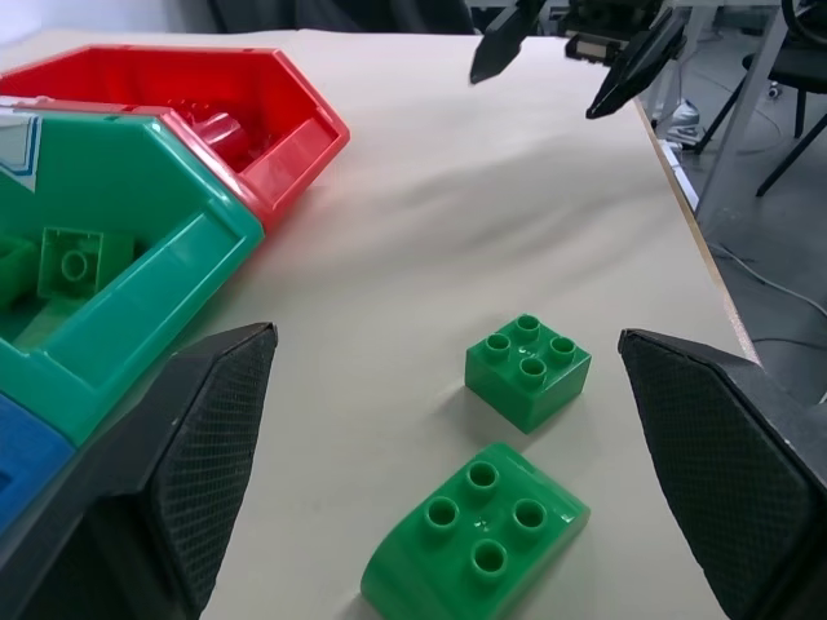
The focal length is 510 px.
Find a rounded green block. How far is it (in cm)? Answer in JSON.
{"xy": [477, 528], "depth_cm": 13.1}
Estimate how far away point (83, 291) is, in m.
0.230
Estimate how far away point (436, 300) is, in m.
0.235
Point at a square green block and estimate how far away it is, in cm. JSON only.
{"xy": [529, 373], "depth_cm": 17.9}
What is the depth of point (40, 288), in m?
0.230
